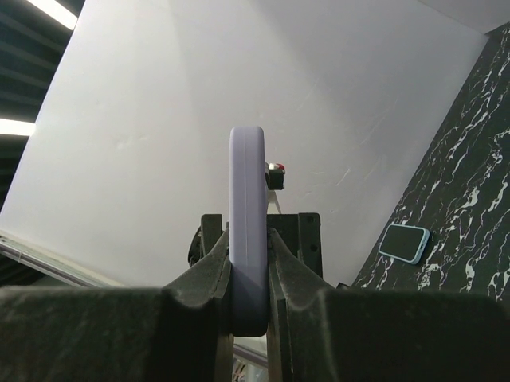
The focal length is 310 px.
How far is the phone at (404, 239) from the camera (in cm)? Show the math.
Physical size: about 7.4 cm
Edges: (398, 259), (409, 226)
Size in the image = sqrt((409 - 398)^2 + (259 - 226)^2) = 35 px
Depth = focal length * physical size / size in the image = 310 * 7.4 / 35 = 65.5 cm
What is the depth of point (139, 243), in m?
0.865
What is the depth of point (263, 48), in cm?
79.2
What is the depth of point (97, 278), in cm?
86.3
